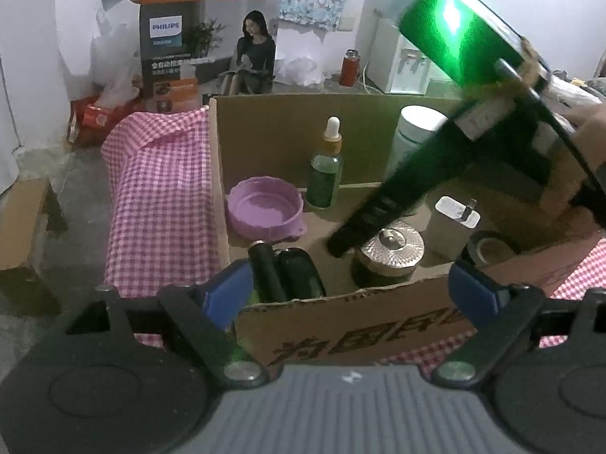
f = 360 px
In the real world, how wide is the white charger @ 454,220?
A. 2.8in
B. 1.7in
B. 1.7in
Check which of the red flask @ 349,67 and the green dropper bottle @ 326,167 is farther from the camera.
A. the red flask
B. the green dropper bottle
A. the red flask
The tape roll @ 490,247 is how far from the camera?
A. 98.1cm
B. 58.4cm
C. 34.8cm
C. 34.8cm
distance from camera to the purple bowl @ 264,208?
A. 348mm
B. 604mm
A. 348mm
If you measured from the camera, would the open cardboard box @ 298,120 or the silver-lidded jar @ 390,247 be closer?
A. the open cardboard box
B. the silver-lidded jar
B. the silver-lidded jar
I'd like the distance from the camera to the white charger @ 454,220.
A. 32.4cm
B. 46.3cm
A. 32.4cm
